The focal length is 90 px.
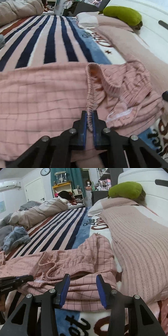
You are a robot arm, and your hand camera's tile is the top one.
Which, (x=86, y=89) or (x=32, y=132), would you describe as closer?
(x=32, y=132)

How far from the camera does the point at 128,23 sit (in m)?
0.571

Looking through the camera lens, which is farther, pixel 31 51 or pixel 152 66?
pixel 152 66

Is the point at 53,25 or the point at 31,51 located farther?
the point at 53,25

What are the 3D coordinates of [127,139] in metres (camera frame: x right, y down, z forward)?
(0.038, 0.048, 0.061)

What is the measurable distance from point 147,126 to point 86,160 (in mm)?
146

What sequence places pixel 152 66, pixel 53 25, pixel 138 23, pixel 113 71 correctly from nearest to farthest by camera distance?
pixel 113 71
pixel 152 66
pixel 53 25
pixel 138 23

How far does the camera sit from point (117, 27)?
1.874 feet

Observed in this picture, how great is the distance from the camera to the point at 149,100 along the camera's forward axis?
6.14 inches

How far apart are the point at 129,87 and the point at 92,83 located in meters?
0.078

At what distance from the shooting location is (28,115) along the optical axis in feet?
0.325

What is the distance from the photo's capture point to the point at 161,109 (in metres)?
0.173

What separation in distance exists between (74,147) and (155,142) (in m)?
0.214

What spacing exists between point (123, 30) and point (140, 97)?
1.964 ft

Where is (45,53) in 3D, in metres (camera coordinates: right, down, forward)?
(-0.112, -0.088, 0.232)

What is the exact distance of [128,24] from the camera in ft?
1.915

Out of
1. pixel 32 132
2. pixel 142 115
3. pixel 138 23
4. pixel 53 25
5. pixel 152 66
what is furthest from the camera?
pixel 138 23

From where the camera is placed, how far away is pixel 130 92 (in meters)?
0.160

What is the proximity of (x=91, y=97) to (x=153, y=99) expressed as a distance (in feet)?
0.492

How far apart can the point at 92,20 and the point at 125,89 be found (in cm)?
64.9

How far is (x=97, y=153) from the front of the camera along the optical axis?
92 millimetres

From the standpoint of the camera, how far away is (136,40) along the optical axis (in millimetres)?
490

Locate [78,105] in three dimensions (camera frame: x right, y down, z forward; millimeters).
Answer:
(-8, 32, 132)
